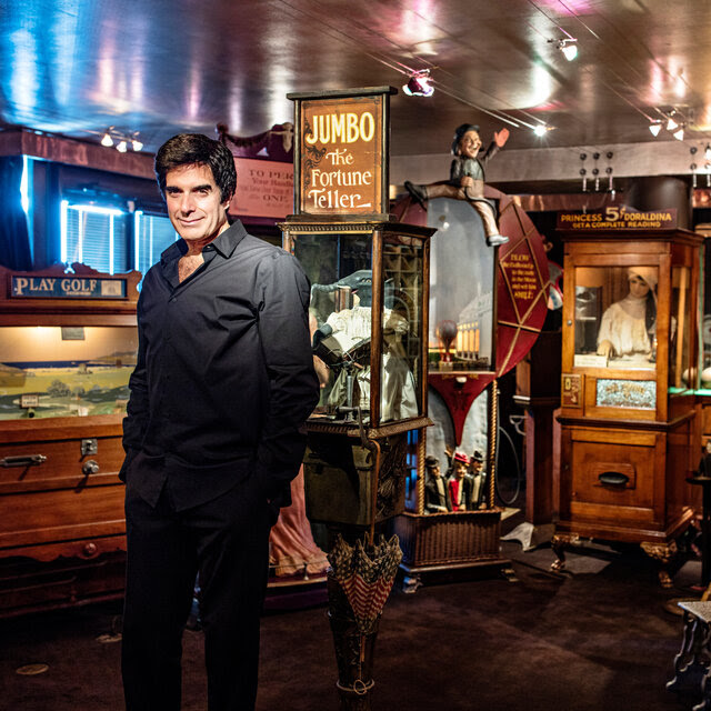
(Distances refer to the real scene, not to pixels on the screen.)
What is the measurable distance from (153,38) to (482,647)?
3534mm

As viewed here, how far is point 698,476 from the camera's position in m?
4.96

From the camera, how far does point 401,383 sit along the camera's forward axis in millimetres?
3504

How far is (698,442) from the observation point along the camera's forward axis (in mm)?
6410

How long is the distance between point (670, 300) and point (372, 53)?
2.23 metres

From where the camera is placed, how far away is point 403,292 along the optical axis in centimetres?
352

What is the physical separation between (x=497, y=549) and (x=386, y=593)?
2431 mm

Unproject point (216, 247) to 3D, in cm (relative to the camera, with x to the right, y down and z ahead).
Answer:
(-36, -28, 238)

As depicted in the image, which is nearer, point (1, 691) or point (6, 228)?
point (1, 691)

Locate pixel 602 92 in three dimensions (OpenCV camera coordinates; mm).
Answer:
(1579, -1679, 5875)

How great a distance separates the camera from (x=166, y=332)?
2.31 m

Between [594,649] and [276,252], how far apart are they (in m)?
2.79

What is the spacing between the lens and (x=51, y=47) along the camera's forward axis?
520cm

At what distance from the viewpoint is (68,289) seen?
435 cm

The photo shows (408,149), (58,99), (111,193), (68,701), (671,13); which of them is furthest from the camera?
(111,193)

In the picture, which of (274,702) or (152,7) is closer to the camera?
(274,702)

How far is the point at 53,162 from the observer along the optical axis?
349 inches

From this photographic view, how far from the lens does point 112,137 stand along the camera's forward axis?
8.41 m

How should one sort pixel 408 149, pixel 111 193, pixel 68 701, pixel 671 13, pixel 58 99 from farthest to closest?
pixel 111 193 → pixel 408 149 → pixel 58 99 → pixel 671 13 → pixel 68 701

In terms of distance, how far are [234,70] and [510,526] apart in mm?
3829

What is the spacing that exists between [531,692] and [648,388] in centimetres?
229

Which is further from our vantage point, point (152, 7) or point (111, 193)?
point (111, 193)

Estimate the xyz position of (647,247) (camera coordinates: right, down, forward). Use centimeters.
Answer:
(169, -63, 533)
